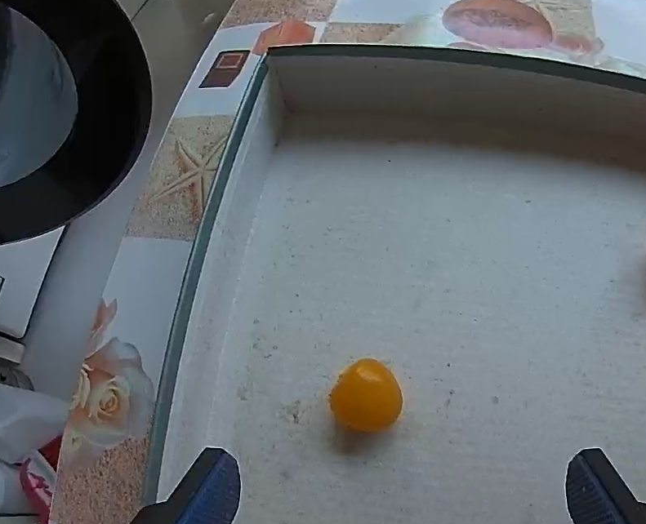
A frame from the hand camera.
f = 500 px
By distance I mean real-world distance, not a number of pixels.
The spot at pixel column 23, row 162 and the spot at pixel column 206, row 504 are 0.660 m apart.
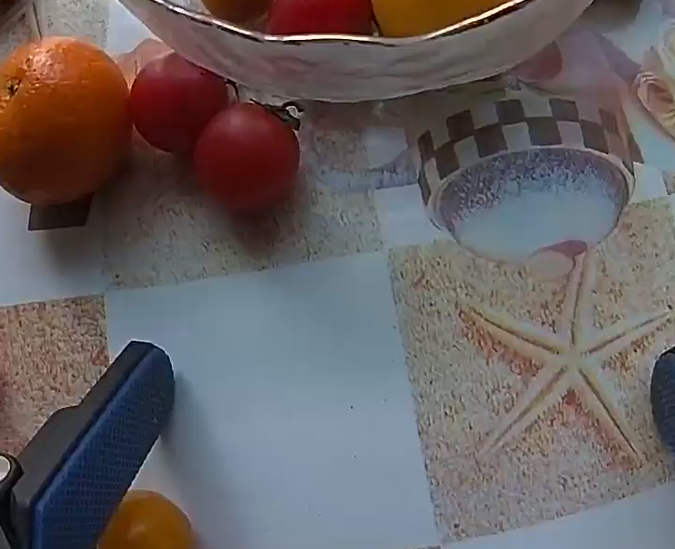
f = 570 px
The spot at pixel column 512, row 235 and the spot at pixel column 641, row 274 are 0.031 m apart.
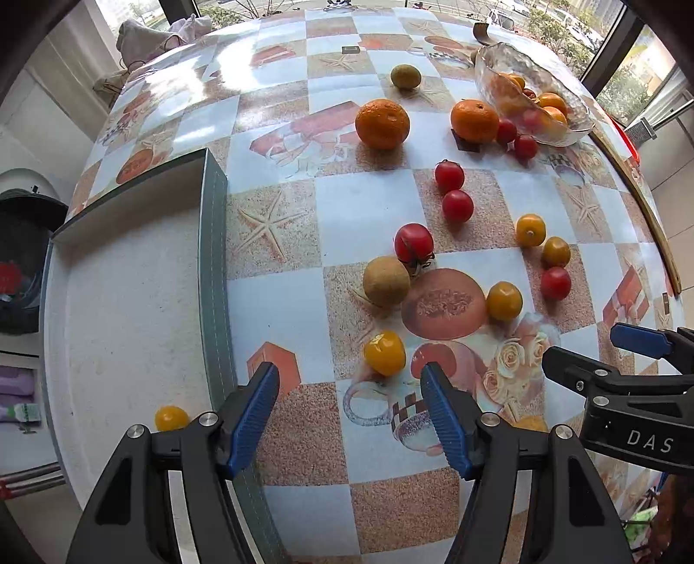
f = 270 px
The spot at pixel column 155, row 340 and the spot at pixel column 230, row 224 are 0.094 m apart.
